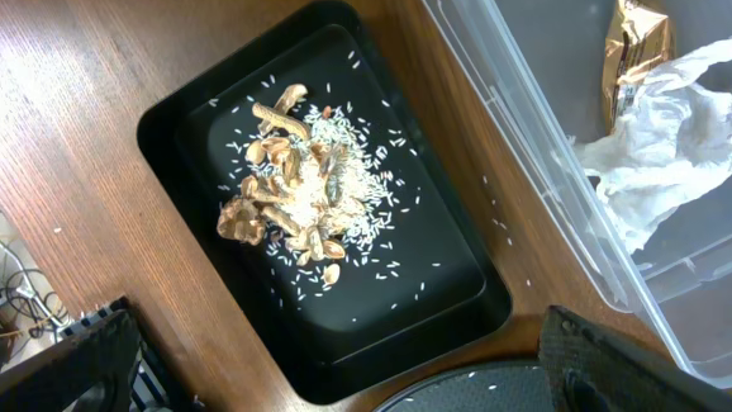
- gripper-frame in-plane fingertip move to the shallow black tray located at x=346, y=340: right: 0.3 centimeters, down: 21.2 centimeters
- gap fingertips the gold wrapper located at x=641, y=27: 29.4 centimeters
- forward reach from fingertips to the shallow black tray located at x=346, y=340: 19.5 centimeters
